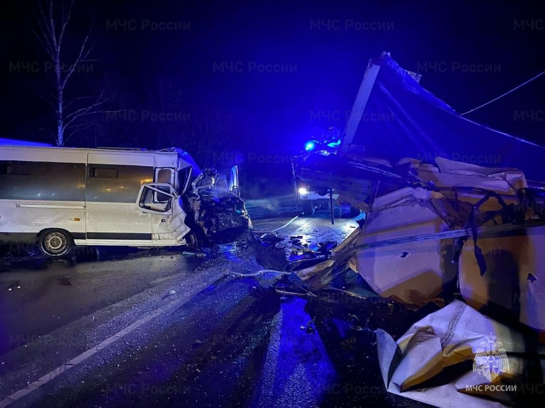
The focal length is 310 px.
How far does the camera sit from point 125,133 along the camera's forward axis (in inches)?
745

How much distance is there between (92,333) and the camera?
157 inches

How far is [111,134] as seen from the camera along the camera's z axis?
17891 millimetres

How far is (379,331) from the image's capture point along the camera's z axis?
3584mm

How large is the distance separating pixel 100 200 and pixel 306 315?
18.3 feet

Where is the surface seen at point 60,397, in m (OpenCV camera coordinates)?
(-1.97, 1.80, 2.85)

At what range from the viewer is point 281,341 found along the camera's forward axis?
3852 mm

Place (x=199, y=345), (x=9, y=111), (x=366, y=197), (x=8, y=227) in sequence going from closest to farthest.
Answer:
(x=199, y=345) < (x=366, y=197) < (x=8, y=227) < (x=9, y=111)

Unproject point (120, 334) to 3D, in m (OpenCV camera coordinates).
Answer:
(-1.95, 1.68, 3.96)

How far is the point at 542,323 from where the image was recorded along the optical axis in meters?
3.22

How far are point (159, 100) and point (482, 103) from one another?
19048 mm

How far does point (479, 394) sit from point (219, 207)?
23.4 ft

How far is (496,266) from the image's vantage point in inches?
147

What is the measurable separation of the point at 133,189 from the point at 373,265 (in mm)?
5678

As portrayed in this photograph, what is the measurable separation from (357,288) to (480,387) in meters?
2.33

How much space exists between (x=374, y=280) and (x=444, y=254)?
106 cm

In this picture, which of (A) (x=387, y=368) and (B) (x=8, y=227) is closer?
(A) (x=387, y=368)

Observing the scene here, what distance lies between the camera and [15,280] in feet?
19.2

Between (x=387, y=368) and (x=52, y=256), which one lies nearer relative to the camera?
(x=387, y=368)

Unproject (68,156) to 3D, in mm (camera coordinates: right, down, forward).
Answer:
(-4749, -1112, 7180)

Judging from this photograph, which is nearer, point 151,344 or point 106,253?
point 151,344

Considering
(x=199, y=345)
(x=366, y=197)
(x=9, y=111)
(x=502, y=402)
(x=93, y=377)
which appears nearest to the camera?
(x=502, y=402)

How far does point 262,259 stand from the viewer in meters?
6.51
